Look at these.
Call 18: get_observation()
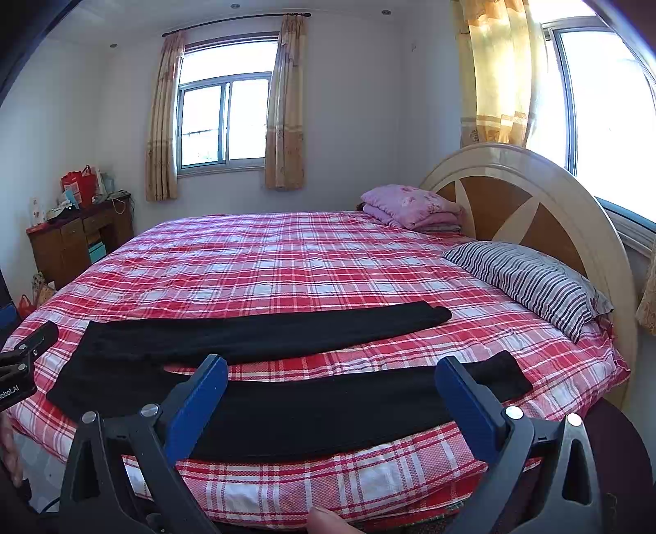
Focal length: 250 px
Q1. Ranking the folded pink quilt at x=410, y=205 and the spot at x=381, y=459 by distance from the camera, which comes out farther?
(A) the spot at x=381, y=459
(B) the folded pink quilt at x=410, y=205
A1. (B) the folded pink quilt at x=410, y=205

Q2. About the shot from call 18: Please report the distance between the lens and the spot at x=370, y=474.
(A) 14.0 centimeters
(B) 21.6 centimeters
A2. (B) 21.6 centimeters

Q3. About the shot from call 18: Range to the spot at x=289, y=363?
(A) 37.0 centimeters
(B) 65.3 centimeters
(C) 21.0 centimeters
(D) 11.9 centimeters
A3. (A) 37.0 centimeters

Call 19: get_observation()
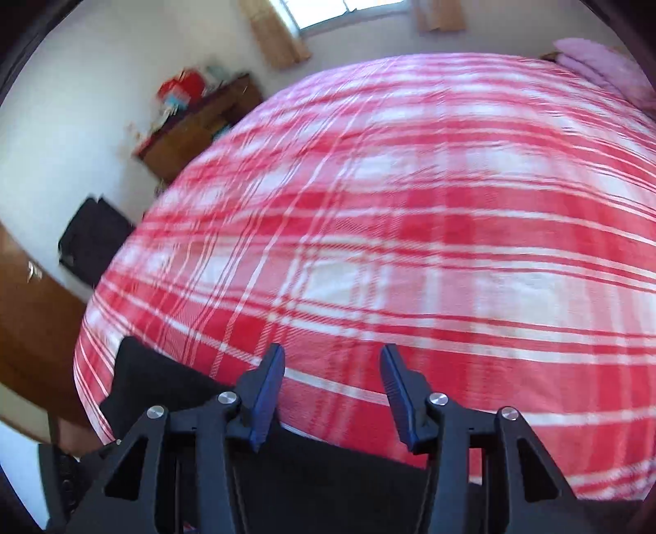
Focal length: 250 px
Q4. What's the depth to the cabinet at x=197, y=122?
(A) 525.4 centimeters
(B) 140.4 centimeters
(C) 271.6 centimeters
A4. (B) 140.4 centimeters

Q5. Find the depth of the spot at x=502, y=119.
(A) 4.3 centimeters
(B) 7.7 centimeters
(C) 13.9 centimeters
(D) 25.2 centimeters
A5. (D) 25.2 centimeters

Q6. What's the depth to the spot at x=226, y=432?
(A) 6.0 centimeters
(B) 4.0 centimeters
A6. (A) 6.0 centimeters

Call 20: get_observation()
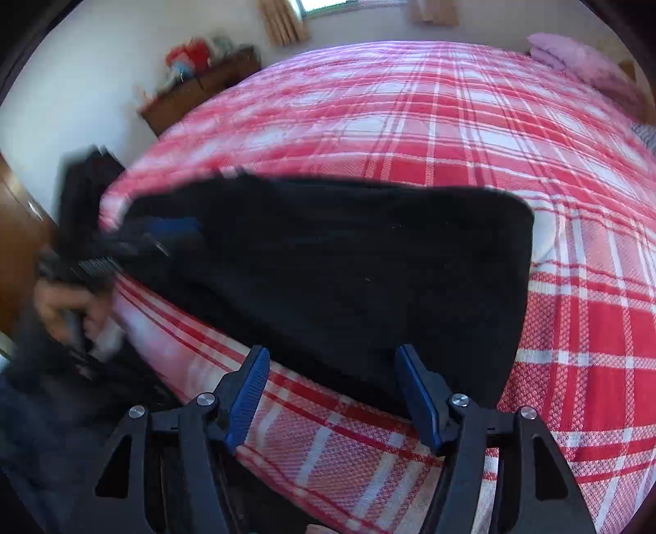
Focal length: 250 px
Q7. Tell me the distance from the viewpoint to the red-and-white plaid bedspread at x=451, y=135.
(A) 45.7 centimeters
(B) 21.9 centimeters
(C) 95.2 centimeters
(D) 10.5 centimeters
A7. (B) 21.9 centimeters

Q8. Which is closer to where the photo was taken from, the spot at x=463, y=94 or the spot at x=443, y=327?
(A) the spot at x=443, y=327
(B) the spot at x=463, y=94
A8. (A) the spot at x=443, y=327

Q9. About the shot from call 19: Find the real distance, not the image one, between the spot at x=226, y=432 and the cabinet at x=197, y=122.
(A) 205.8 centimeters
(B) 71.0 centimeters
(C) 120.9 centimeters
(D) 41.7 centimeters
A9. (A) 205.8 centimeters

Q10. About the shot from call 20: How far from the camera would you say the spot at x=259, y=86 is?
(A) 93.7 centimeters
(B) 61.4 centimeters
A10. (B) 61.4 centimeters

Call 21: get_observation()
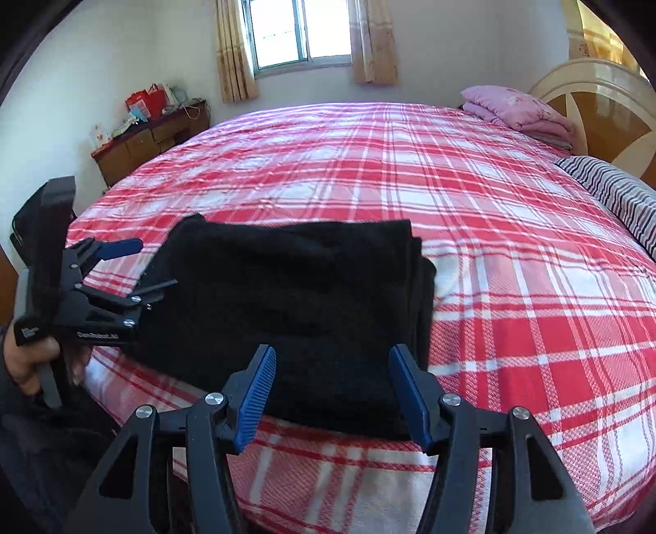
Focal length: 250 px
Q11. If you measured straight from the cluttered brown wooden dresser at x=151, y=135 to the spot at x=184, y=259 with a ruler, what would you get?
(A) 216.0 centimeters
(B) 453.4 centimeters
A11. (A) 216.0 centimeters

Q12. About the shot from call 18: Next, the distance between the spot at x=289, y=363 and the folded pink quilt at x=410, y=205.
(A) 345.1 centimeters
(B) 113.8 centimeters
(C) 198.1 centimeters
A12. (B) 113.8 centimeters

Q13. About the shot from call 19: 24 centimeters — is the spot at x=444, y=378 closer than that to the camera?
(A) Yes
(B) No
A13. (A) Yes

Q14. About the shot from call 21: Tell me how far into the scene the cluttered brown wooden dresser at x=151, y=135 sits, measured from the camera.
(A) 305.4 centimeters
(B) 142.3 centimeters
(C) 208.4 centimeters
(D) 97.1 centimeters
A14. (B) 142.3 centimeters

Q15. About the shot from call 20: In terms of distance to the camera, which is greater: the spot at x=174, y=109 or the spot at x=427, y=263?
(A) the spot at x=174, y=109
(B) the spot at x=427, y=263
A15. (A) the spot at x=174, y=109

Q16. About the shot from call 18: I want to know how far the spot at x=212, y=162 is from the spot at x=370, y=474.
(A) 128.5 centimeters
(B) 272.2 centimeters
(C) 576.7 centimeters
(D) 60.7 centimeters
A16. (B) 272.2 centimeters

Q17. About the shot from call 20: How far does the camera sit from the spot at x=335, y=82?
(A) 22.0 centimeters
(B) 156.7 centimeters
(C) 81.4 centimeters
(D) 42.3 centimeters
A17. (D) 42.3 centimeters

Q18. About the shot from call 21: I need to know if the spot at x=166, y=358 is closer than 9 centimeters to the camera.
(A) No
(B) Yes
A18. (A) No

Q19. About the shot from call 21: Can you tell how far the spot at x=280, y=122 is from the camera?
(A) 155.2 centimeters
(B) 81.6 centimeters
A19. (B) 81.6 centimeters

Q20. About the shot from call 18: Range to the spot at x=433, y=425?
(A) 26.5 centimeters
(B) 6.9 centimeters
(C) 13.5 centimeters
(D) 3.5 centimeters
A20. (A) 26.5 centimeters

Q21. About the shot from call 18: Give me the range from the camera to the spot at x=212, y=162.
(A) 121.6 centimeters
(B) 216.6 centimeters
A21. (B) 216.6 centimeters

